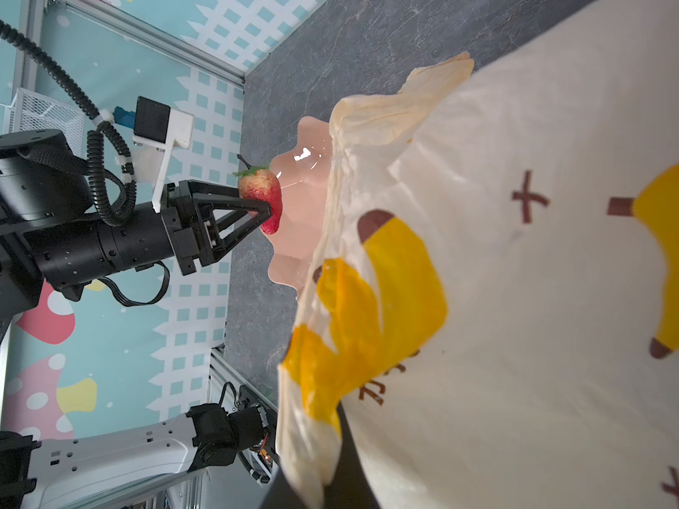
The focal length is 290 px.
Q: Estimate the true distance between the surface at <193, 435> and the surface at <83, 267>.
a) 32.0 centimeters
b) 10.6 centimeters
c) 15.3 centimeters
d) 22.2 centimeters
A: a)
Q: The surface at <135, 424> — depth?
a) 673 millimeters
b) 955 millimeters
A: a)
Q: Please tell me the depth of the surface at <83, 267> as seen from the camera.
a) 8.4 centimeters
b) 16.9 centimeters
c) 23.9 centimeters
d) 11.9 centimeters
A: c)
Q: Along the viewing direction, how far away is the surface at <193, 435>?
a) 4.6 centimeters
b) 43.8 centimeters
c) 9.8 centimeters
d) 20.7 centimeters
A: b)
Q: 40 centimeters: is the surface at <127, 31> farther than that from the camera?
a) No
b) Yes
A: b)
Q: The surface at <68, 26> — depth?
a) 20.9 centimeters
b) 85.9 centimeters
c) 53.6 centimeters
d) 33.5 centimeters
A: c)
